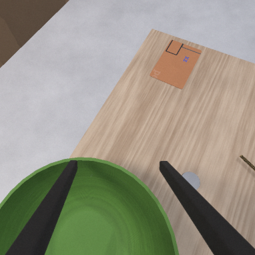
Query: Which is closer to the gripper's jaws: the coin, or the bowl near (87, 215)?
Result: bowl
Query: Determine the left-right offset of the card from the fingertips. Answer in mm.
Result: 98 to the right
Query: Moving forward 60 mm along where it's aimed, does the hand stay short of the card? (yes/no)
Result: Yes.
